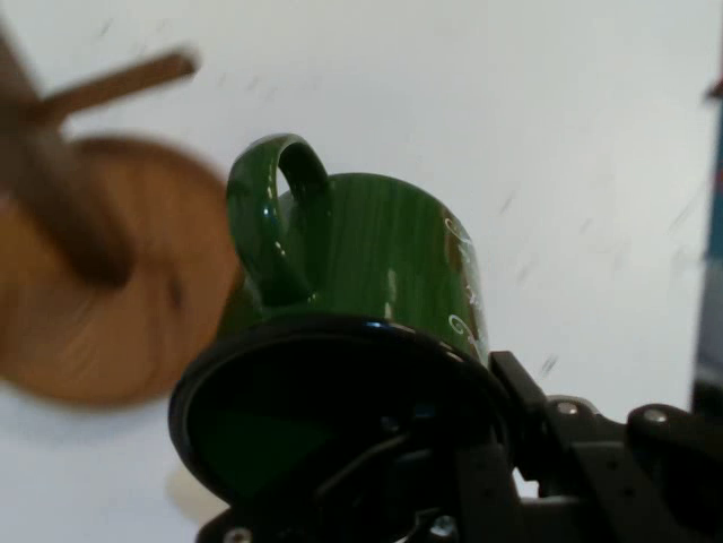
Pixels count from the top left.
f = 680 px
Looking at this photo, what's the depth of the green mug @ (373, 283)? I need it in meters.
about 0.145 meters
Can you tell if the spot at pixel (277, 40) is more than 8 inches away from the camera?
yes
